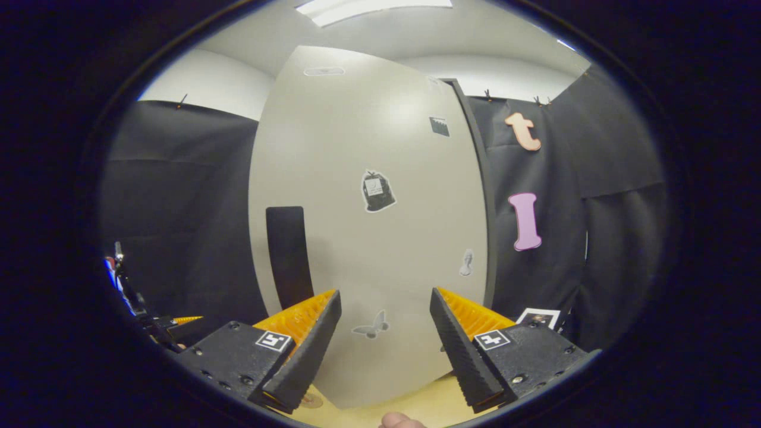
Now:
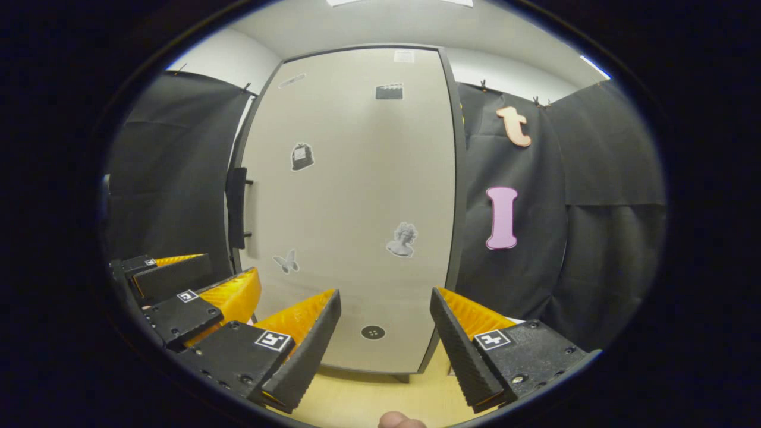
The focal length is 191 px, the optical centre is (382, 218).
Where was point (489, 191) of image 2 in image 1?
[510, 199]
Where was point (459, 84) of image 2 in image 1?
[465, 96]
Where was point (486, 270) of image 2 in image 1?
[518, 270]
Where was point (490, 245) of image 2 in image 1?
[517, 247]
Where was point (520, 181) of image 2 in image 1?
[537, 183]
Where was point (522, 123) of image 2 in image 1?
[529, 128]
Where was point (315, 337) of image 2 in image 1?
on the gripper
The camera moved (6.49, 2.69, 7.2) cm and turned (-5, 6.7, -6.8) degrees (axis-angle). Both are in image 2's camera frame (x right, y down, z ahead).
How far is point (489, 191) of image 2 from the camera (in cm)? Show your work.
In image 1: (510, 199)
Lens distortion: too large to triangulate
Estimated depth ≈ 76.3 cm
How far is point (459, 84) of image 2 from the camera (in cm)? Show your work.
In image 1: (465, 96)
Lens distortion: too large to triangulate
Estimated depth ≈ 80.0 cm
